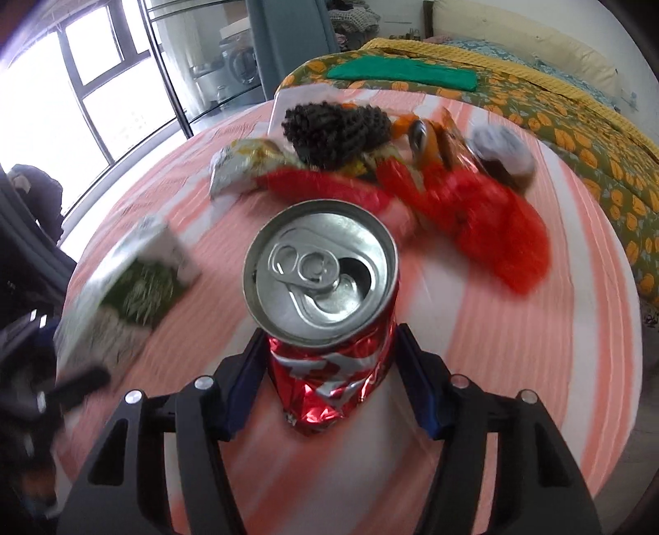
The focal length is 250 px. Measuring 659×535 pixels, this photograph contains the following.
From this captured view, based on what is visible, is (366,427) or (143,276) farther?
(143,276)

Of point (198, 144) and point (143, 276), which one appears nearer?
point (143, 276)

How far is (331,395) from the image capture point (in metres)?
0.082

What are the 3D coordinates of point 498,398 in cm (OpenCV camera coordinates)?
(6.0, 4.4, 6.6)

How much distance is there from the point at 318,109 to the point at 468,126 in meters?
0.240

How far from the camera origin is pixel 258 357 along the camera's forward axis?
0.324ft

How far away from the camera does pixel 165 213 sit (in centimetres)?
22.5

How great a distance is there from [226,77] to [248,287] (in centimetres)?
284.4

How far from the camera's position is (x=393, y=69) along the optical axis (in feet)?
1.466

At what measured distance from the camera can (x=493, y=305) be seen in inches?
4.80

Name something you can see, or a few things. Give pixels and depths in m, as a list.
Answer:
- crushed red can (325, 321): 0.077 m

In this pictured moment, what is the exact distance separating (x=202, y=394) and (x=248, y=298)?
0.036 m

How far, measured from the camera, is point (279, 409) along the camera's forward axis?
0.346ft

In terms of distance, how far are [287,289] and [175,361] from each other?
10.2cm

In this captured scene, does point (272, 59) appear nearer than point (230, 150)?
No

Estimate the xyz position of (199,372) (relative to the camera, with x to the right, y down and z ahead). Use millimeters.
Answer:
(-73, 56, 121)

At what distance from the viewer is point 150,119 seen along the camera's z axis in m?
1.957

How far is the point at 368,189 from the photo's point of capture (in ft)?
0.478
